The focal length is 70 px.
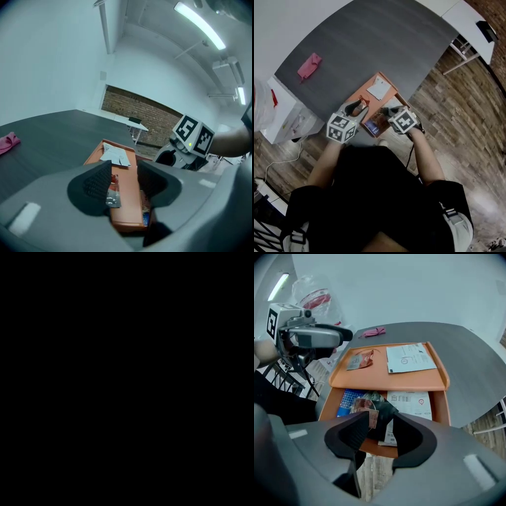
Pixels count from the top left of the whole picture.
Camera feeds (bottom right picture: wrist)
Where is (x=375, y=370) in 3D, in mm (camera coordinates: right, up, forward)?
(-10, 20, 151)

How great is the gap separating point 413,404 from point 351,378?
14.1 centimetres

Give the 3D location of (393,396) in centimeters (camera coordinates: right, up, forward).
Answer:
(3.0, -3.8, 16.3)

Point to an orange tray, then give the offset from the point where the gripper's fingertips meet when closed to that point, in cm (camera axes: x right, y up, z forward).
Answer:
(387,381), offset (1.7, 4.6, 2.1)

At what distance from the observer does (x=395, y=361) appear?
141 mm

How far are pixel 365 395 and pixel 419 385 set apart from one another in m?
0.121

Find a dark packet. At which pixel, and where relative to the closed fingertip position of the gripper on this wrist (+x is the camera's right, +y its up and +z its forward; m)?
(382, 412), offset (0.008, -0.017, 0.037)

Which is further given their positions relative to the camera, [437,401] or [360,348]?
[360,348]

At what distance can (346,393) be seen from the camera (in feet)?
0.628

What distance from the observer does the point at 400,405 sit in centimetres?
15.1

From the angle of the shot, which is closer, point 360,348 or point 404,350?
point 404,350

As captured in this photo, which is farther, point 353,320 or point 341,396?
point 353,320

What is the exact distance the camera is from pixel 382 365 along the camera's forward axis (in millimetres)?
154

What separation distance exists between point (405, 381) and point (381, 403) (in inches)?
2.79

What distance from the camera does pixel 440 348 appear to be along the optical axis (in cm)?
26.5

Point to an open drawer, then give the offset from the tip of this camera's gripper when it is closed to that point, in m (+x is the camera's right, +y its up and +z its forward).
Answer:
(441, 407), offset (0.119, -0.004, 0.004)

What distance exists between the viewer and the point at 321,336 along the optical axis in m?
0.088

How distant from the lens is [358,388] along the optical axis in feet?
0.457

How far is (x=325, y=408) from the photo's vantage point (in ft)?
0.446

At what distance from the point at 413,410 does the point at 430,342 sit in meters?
0.347
